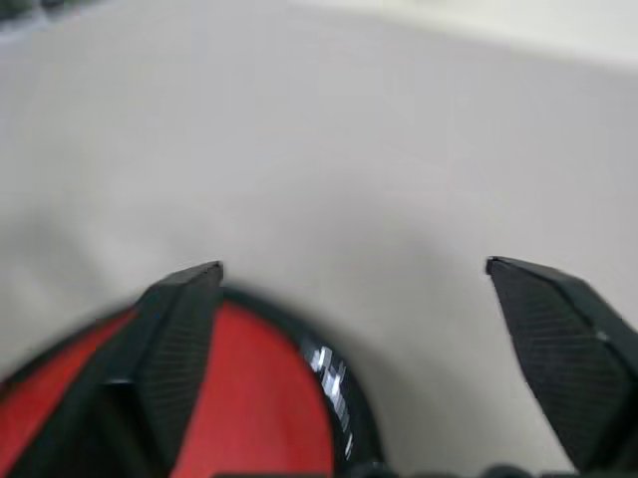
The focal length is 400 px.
[request] What's the camera depth reading for the point at [328, 346]? No need to be exact. Reply in plain English.
[reply] The point at [328, 346] has a depth from the camera of 165 mm.
[request] Determine whether the point at [172, 456] is located at a distance greater than 52 mm from the camera. Answer yes or no.
[reply] Yes.
[request] How far does the point at [528, 358] lie from the point of view of this shot? No need to be exact. Reply in plain English.
[reply] The camera sees the point at [528, 358] at a depth of 83 mm.
[request] Work out how far the point at [172, 456] is from the point at [528, 358]. No need to be exact. Reply in plain English.
[reply] The point at [172, 456] and the point at [528, 358] sit about 74 mm from each other.
[request] i need the depth for the point at [152, 320]
No need to be exact. Reply in plain English.
[reply] The distance between the lens and the point at [152, 320] is 67 mm.
[request] Is the point at [79, 321] more than 400 mm from where the picture was taken? Answer yes or no.
[reply] No.
